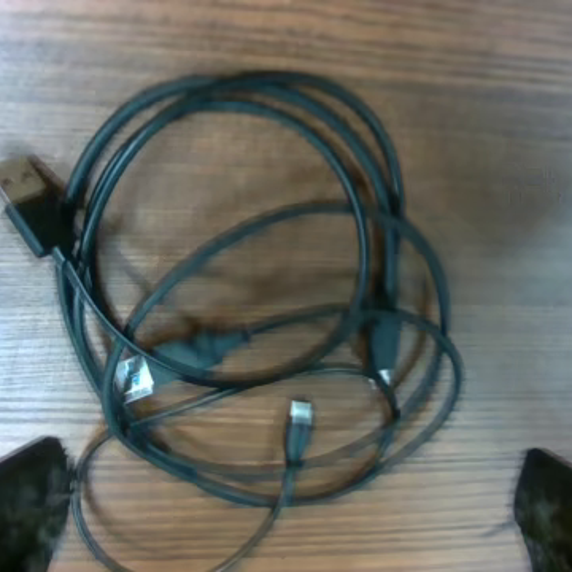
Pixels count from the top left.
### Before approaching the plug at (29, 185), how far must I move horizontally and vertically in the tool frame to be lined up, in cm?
Left: 8.1 cm, then up: 3.2 cm.

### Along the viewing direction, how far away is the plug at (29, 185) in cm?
About 15.4 cm.

